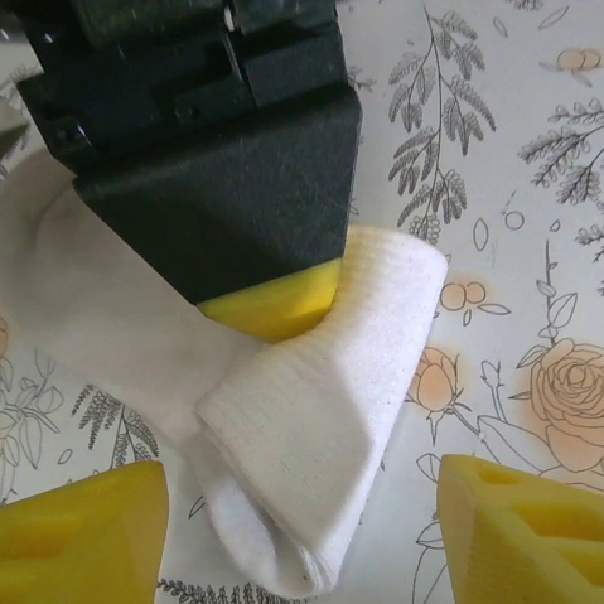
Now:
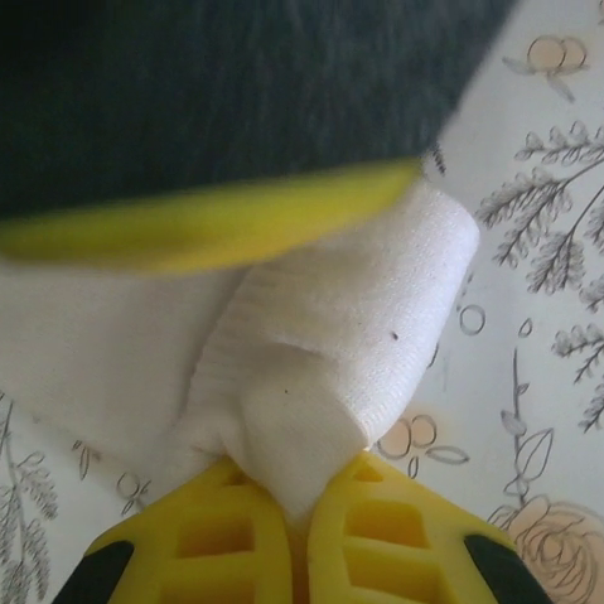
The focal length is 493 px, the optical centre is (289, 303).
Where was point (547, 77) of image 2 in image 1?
[572, 73]
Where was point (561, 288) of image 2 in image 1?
[583, 200]
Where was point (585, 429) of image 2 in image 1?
[603, 293]
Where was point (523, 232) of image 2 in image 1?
[553, 166]
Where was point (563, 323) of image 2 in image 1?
[584, 223]
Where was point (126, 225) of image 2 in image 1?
moved
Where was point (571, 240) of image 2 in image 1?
[590, 170]
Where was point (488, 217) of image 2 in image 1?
[527, 156]
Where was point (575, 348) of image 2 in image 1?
[594, 239]
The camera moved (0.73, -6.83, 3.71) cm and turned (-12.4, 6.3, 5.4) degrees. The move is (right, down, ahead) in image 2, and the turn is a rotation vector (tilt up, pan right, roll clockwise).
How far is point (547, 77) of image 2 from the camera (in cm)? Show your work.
Match in image 1: (572, 73)
Lens distortion: small
Corrected for the turn = (572, 73) rotated by (12.4, -6.3, -5.4) degrees = (508, -82)
Parallax in y = -82 - 77 = -159 px
Pixels from centre = -82 - 303 = -385 px
Depth = (focal length * move down - pixels from centre * move ahead) / parallax = (493 * (-6.83) - (-385) * 3.71) / (-159) = (-3367.19 - (-1428.35)) / (-159) = -1938.84 / (-159) = 12.2 cm
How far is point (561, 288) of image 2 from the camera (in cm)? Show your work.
Match in image 1: (583, 200)
Lens distortion: small
Corrected for the turn = (583, 200) rotated by (12.4, -6.3, -5.4) degrees = (517, 65)
Parallax in y = 65 - 288 = -223 px
Pixels from centre = 65 - 303 = -238 px
Depth = (focal length * move down - pixels from centre * move ahead) / parallax = (493 * (-6.83) - (-238) * 3.71) / (-223) = (-3367.19 - (-882.98)) / (-223) = -2484.21 / (-223) = 11.1 cm
